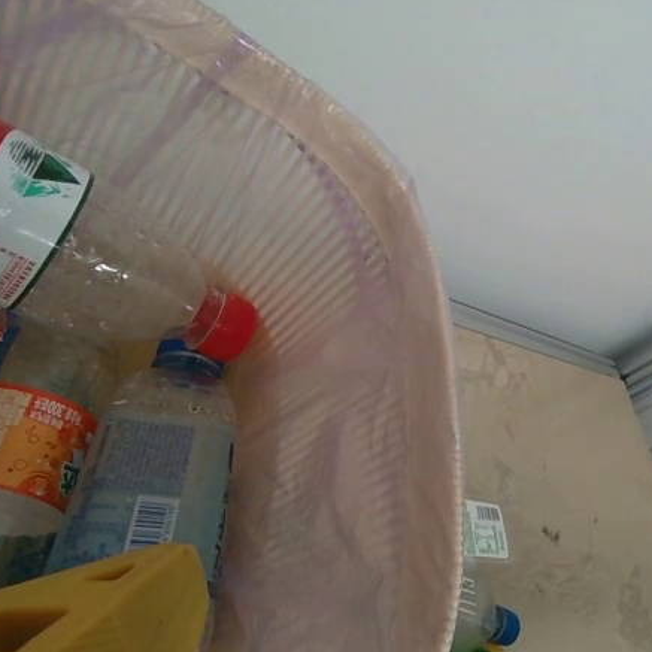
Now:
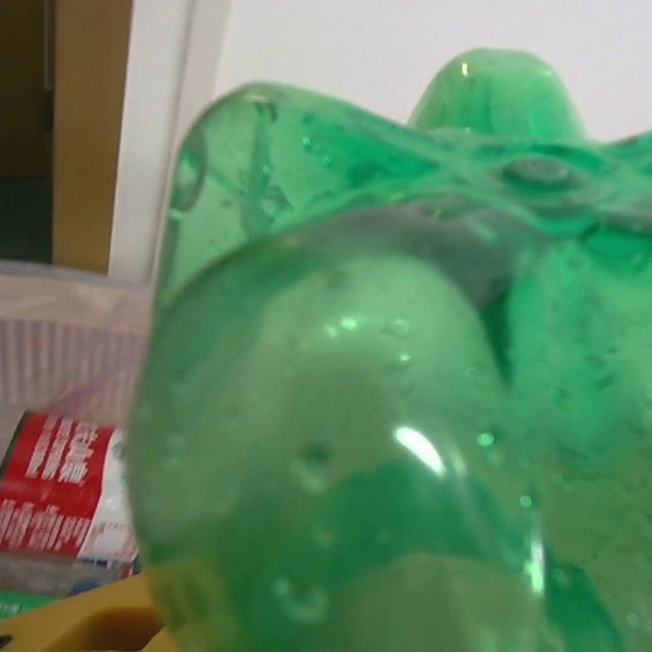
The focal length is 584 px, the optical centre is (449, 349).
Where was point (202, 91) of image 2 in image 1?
out of view
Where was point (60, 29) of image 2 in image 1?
out of view
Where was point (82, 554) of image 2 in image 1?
out of view
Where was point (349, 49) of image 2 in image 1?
out of view
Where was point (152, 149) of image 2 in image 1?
out of view
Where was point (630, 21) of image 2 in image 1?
out of view
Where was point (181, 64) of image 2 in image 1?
out of view
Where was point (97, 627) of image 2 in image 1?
on the gripper
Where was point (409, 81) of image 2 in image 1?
out of view
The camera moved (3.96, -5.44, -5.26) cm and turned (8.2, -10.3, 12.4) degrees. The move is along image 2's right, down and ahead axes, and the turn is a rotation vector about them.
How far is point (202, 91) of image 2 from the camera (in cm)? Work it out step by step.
Match in image 1: out of view, so can't triangulate
Depth by eye: about 48.0 cm
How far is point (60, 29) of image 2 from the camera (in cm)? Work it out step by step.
Match in image 1: out of view, so can't triangulate
Depth by eye: about 41.8 cm
